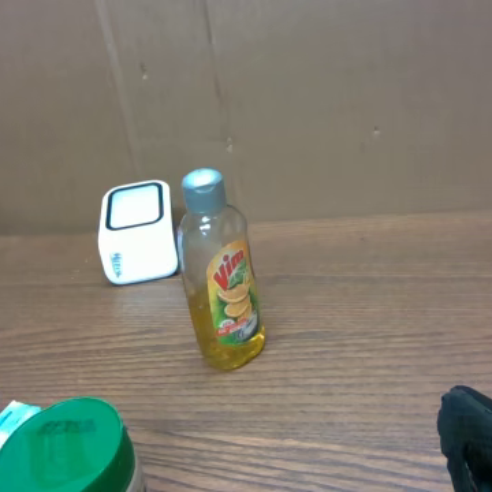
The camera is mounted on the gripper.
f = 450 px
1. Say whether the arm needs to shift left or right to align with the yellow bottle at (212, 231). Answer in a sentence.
For alignment with the yellow bottle at (212, 231), the direction of travel is left.
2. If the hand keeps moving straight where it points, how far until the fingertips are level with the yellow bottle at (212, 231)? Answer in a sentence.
The gripper's remaining advance to be level with the yellow bottle at (212, 231) is 232 mm.
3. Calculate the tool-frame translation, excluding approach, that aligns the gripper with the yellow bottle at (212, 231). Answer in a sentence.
The in-plane displacement from the gripper axis to the yellow bottle at (212, 231) amounts to 13 mm to the left and 57 mm down.
